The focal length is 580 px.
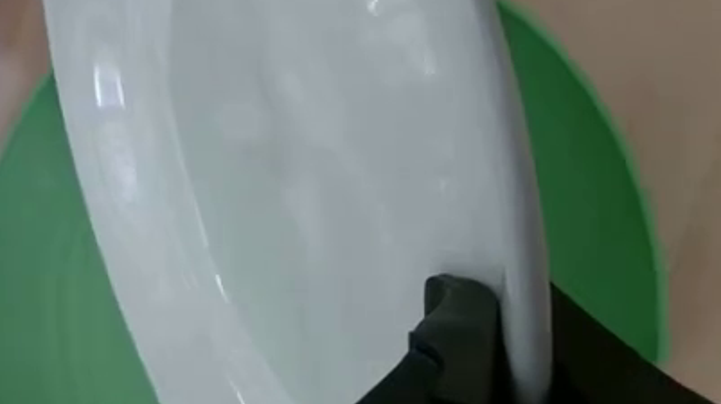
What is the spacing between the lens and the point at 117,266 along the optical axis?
198mm

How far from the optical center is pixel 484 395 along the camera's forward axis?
6.1cm

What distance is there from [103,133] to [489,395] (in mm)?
169

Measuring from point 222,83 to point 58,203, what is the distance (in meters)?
0.112

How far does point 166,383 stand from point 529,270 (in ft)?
0.507

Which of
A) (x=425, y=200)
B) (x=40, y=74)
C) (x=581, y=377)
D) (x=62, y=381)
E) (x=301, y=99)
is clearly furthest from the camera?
(x=40, y=74)

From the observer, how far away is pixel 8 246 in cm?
23.9

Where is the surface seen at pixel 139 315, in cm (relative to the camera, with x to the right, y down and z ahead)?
(-7.0, 3.7, 19.7)

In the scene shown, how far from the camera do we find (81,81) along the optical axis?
19.3 centimetres

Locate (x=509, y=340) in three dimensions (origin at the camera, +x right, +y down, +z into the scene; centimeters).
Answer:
(2.0, 1.9, 7.6)

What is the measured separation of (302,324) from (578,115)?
10.5 cm

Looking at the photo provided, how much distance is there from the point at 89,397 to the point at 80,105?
0.115 m

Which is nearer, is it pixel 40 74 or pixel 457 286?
pixel 457 286

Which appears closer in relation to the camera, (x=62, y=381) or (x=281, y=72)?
(x=281, y=72)

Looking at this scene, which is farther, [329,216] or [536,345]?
[329,216]

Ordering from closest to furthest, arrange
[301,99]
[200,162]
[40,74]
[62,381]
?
[301,99], [200,162], [62,381], [40,74]

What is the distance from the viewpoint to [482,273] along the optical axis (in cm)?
10.2

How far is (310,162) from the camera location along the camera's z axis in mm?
150

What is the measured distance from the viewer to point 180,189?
0.622 ft

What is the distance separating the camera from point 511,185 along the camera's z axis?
7.3 centimetres

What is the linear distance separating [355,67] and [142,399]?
0.168 metres

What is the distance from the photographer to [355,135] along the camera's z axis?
0.135m

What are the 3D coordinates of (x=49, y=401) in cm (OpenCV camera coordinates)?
(-11.7, 7.6, 23.6)
